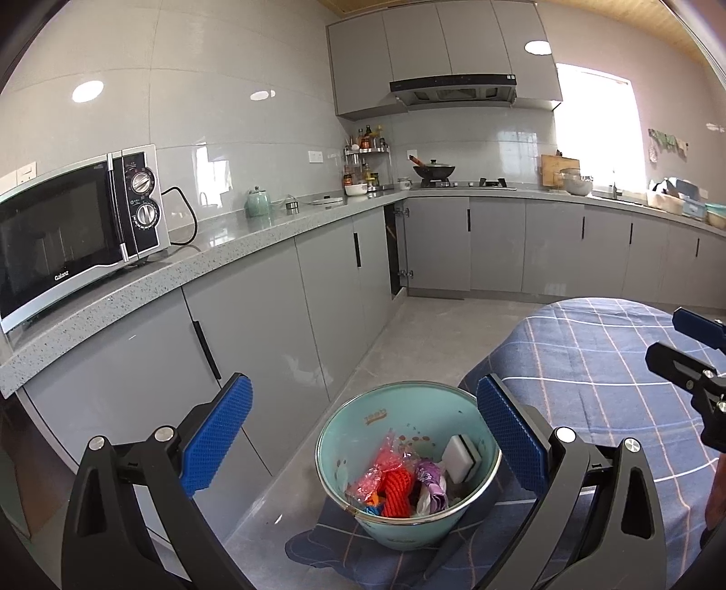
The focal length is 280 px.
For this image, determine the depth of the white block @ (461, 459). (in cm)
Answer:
Around 31.8 cm.
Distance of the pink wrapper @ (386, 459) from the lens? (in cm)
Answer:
Maybe 40.0 cm.
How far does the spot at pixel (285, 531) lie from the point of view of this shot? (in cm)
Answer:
About 59.4 cm from the camera.
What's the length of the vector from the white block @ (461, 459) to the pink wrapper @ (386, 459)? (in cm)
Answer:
Best guess: 13.3 cm.
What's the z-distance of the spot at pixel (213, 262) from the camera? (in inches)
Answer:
About 20.4 in from the camera.
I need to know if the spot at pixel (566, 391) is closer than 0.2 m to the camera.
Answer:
No.
